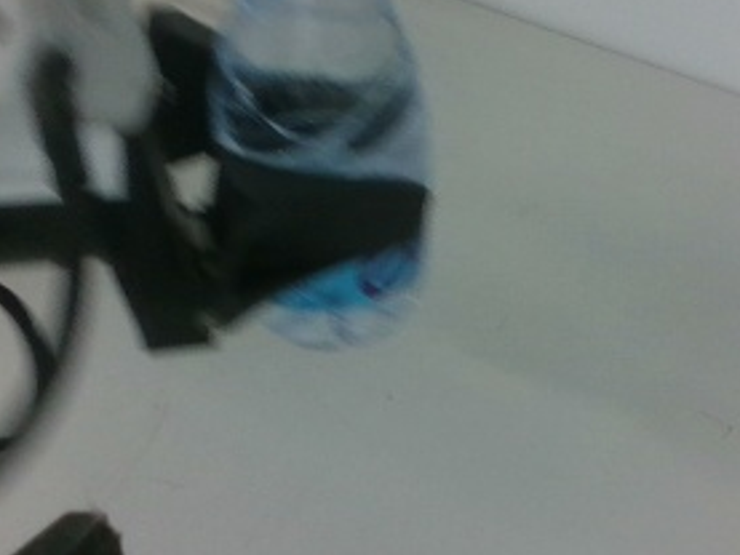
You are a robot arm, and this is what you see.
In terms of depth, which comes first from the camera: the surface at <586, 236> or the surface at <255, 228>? The surface at <255, 228>
